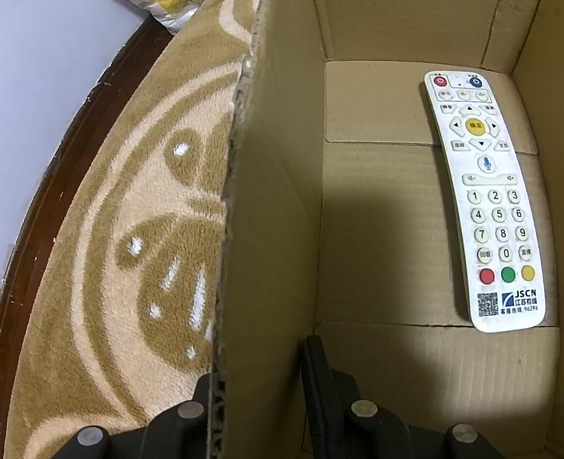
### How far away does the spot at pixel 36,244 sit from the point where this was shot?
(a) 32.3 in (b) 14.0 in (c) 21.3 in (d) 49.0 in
(a)

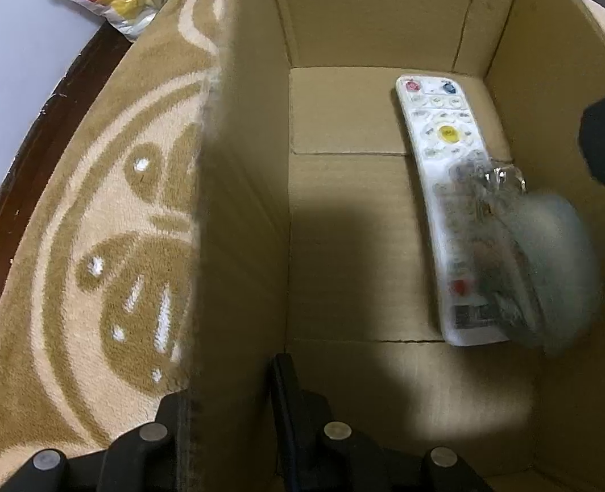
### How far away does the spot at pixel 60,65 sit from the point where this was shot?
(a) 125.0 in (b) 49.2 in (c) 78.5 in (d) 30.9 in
(d)

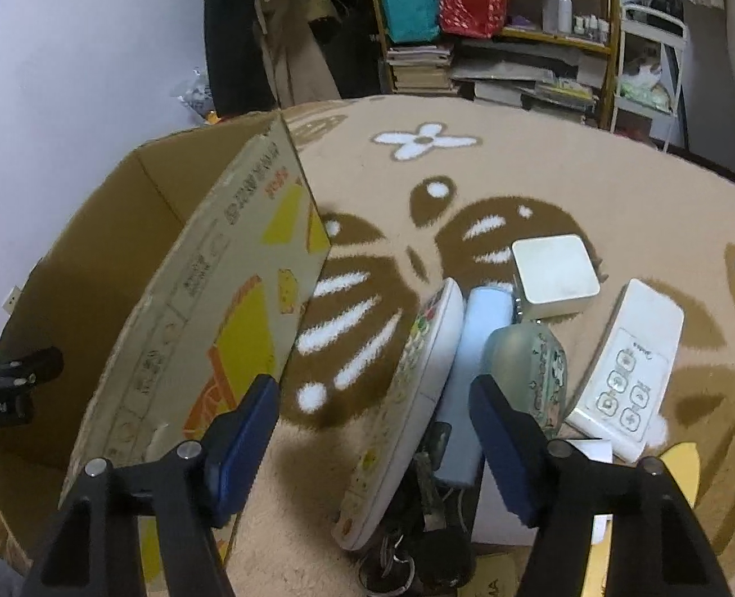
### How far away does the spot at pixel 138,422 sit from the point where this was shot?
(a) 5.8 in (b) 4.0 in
(b)

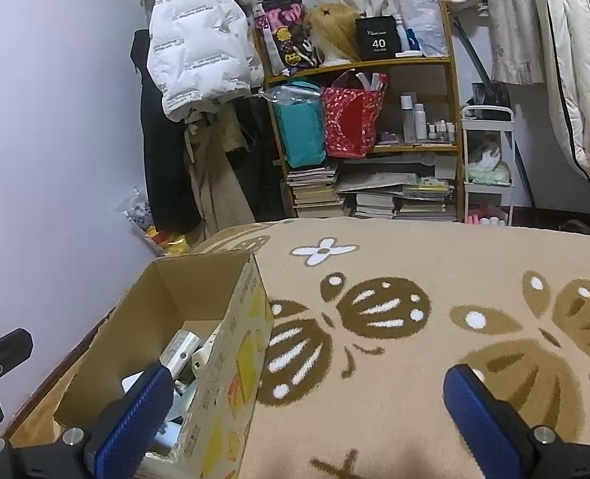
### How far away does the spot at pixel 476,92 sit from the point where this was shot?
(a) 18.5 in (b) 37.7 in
(b)

